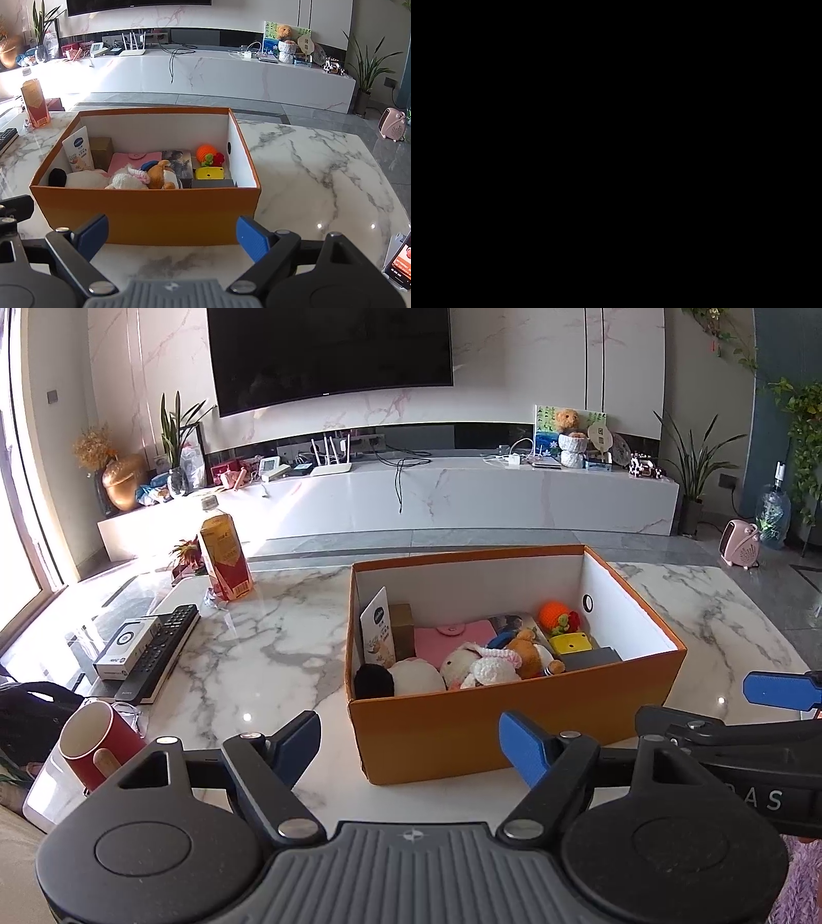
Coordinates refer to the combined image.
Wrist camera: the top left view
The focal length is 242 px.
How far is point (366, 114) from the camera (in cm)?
160.0
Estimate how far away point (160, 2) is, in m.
1.522
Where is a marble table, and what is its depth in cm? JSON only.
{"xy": [322, 175], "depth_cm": 44.4}
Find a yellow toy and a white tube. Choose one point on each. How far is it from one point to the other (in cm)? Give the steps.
Yellow toy: pixel (210, 173), depth: about 43.1 cm
White tube: pixel (78, 151), depth: about 38.8 cm
Difference across the image: about 23.1 cm
Depth difference = 43.1 - 38.8 = 4.3 cm
Straight-line distance = sqrt(difference across the image^2 + depth difference^2) = sqrt(23.1^2 + 4.3^2) = 23.5 cm
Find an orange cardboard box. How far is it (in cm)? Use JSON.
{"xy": [146, 211], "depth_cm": 28.8}
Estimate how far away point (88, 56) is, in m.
1.806
